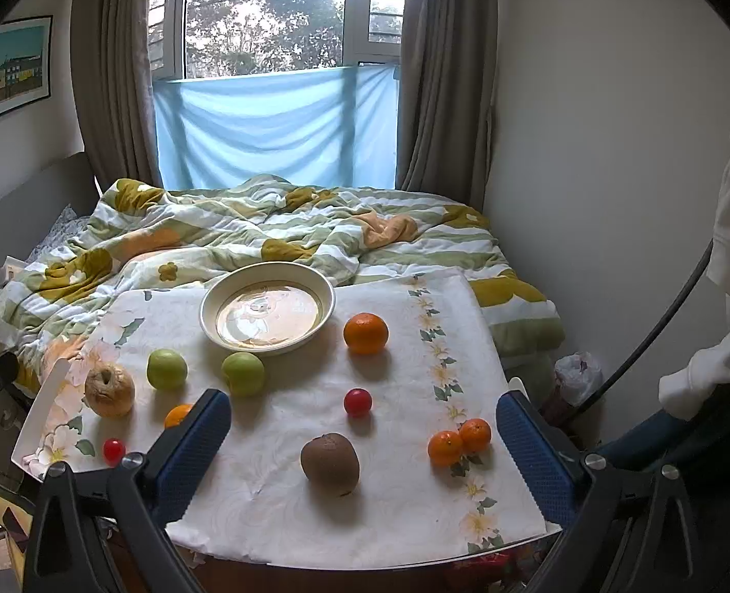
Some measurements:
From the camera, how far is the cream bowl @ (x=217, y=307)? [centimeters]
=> 45.0
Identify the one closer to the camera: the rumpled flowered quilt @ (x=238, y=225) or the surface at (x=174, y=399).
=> surface at (x=174, y=399)
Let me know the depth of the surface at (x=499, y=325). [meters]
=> 0.630
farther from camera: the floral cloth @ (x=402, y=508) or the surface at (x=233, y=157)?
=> surface at (x=233, y=157)
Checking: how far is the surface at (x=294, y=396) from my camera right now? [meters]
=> 0.354
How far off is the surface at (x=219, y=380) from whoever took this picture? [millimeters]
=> 361
